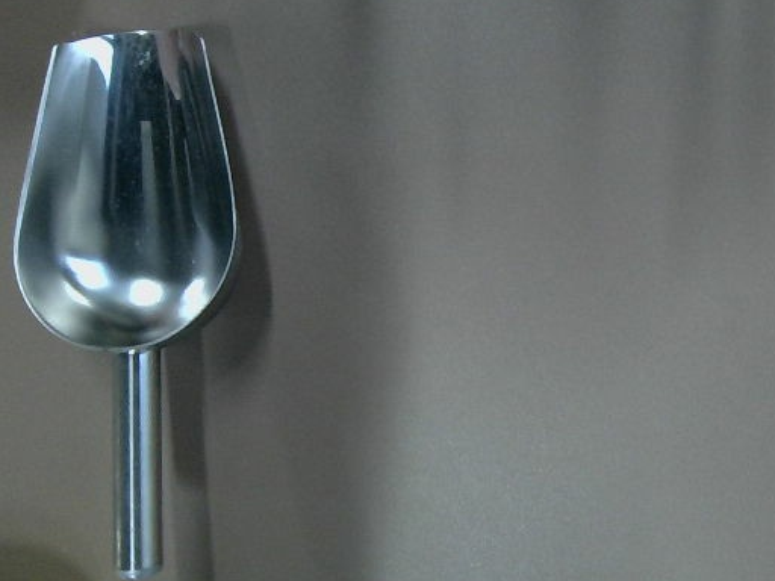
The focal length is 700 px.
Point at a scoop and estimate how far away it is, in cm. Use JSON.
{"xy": [126, 188], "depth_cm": 30.8}
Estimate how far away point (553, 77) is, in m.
0.317
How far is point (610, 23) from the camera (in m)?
0.314
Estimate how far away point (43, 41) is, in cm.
33.0
